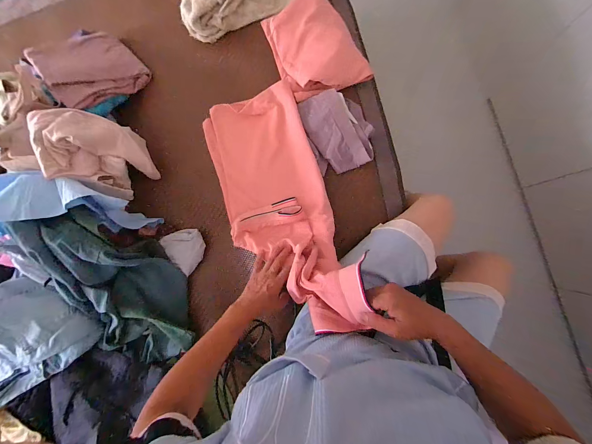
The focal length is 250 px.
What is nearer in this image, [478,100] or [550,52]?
[550,52]

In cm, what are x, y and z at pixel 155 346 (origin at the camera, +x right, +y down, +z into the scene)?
(-33.1, 29.3, 58.6)

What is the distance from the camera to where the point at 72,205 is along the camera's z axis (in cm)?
48.5

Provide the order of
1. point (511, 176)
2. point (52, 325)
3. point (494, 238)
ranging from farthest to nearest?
1. point (494, 238)
2. point (511, 176)
3. point (52, 325)

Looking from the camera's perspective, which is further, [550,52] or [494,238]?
[494,238]

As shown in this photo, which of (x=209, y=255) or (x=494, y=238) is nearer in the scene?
(x=209, y=255)

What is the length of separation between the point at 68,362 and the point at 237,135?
62.9 cm

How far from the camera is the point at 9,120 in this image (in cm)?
52.5

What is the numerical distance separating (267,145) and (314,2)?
13.02 inches

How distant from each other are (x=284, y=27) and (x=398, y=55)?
6.711ft

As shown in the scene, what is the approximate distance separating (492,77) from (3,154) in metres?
1.643

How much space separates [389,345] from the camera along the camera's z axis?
38.9 cm

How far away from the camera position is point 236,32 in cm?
64.0

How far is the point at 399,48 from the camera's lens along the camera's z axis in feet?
6.832

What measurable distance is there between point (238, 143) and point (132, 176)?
1.006ft

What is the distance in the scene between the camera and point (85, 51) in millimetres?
606

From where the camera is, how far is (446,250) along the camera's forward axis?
131.8 centimetres

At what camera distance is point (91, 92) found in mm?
606

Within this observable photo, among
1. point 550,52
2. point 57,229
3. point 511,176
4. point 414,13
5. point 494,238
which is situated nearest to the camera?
point 57,229

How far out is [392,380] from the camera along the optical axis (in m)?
0.313

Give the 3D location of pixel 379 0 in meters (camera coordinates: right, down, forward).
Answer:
(0.678, -1.797, 2.016)

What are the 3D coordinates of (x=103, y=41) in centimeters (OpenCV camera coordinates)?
(-48.9, -45.9, 63.4)

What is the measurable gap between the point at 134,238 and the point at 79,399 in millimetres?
372
